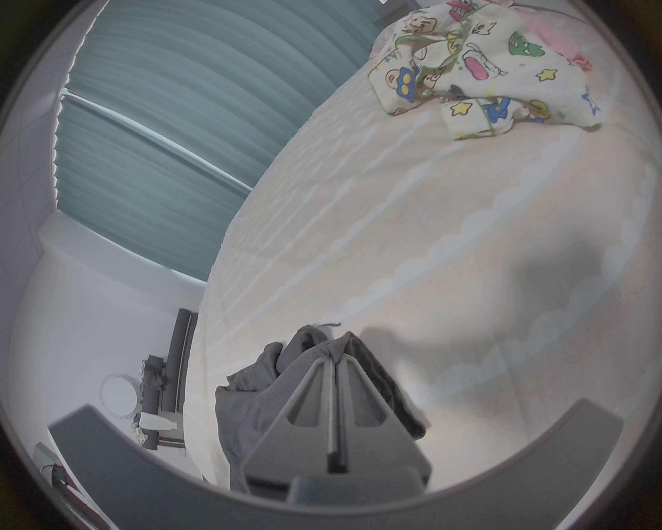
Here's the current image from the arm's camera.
What's the range from the camera to the spot at pixel (339, 241) in inches?
7.7in
What's the camera's distance to the spot at pixel (202, 209) in inches?
58.0in
Let me know the depth of the spot at pixel (308, 225). I need it in inches.
10.4in
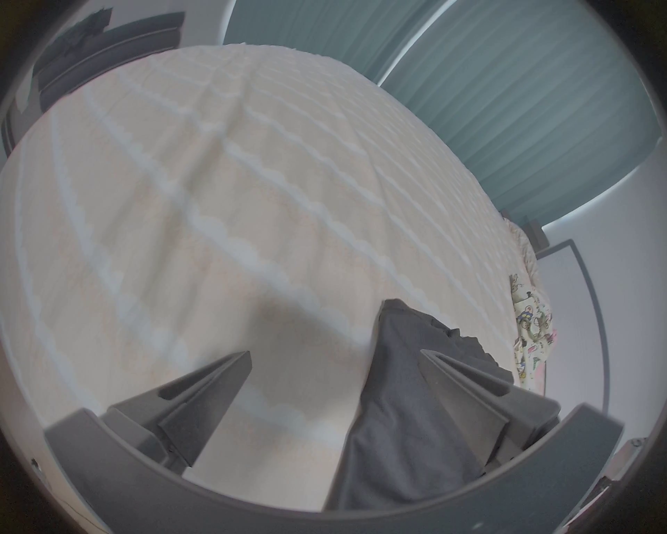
What's the range from the camera to the spot at pixel (309, 381) in inches?
4.3in
What's the camera's distance to the spot at pixel (478, 174) in inches?
42.3in
Let me know the depth of the spot at pixel (258, 191). I need it in inches.
5.5in
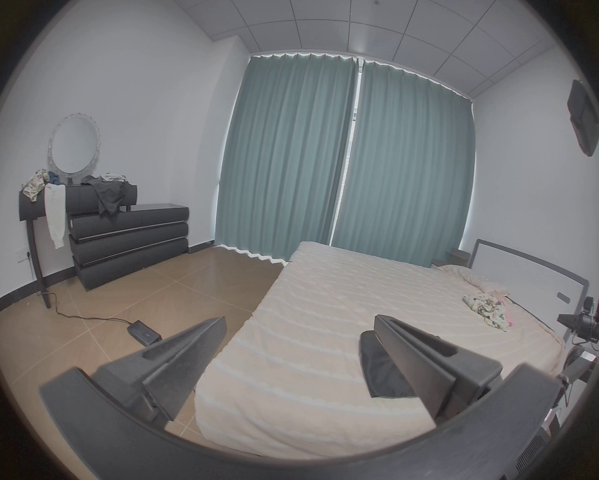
What's the range from the camera to the spot at pixel (250, 203) in inches?
78.7in
What's the camera's distance to the spot at pixel (208, 281) in inches?
51.6in
Let me know the depth of the spot at pixel (158, 235). I need it in inches.
49.6in
